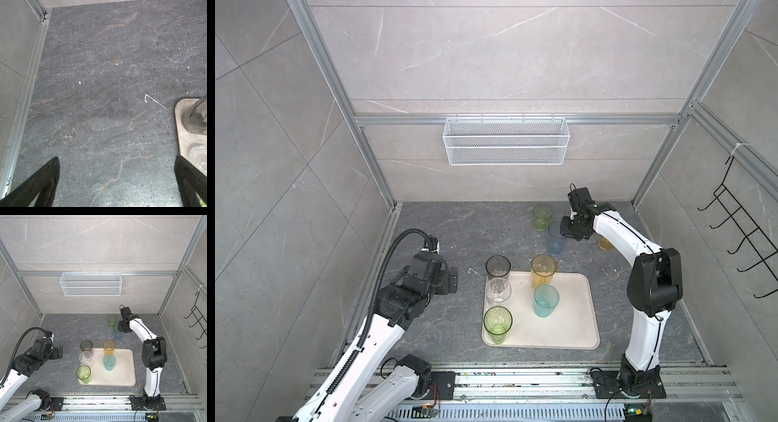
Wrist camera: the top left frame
is the tray at x=183, y=143 further away than 400 mm from cam
Reply YES or NO.
Answer:
NO
If I'm looking through this camera, how far away is the surface at x=201, y=153?
Answer:
213 mm
Depth estimate for the surface at x=160, y=51, please.
Answer:
347 mm
Quick one: depth of the surface at x=79, y=118?
Answer:
339 mm
